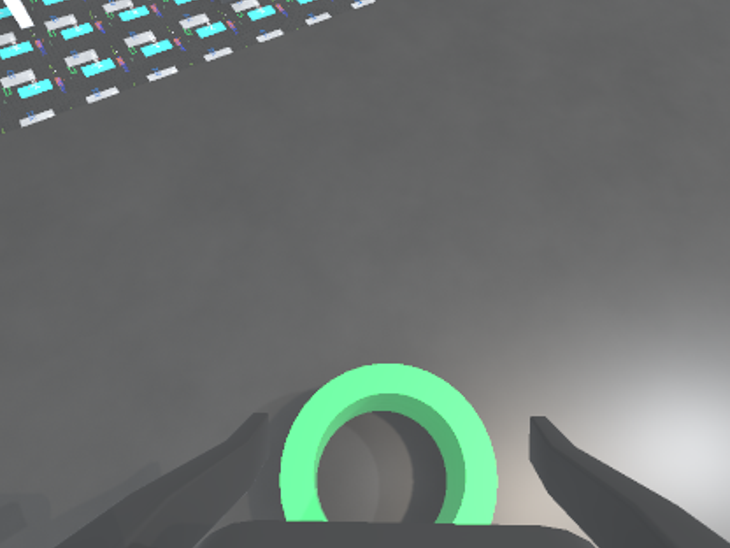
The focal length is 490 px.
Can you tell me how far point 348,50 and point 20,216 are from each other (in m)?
0.291

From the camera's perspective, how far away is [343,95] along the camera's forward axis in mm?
419

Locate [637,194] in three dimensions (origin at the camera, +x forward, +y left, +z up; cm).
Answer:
(39.0, -22.1, 6.4)

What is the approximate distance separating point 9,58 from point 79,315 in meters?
1.288

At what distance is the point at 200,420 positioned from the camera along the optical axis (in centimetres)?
29.7

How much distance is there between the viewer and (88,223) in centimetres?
35.2

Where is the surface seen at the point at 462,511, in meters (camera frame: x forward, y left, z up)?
(0.238, -0.048, -0.115)

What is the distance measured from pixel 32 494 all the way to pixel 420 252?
10.66 inches

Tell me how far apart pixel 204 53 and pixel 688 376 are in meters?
1.330

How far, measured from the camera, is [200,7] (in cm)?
137.6

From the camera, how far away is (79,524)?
27.1 centimetres

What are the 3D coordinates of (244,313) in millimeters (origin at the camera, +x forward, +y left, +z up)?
(328, 79, -26)

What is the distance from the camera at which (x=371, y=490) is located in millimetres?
284

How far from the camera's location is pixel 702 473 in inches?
11.69

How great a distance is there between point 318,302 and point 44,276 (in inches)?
7.08

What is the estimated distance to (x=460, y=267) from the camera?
352 millimetres

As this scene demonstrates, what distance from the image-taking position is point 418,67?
439 mm
